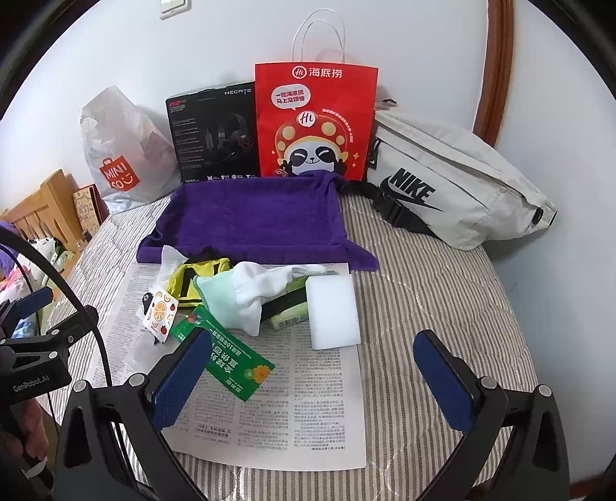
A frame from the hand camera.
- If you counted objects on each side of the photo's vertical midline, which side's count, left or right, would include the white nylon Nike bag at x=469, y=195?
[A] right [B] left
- A
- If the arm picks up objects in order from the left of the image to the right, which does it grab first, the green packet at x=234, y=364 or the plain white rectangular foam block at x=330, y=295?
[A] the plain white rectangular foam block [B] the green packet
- B
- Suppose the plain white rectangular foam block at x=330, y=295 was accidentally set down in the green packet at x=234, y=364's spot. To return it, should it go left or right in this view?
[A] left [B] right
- B
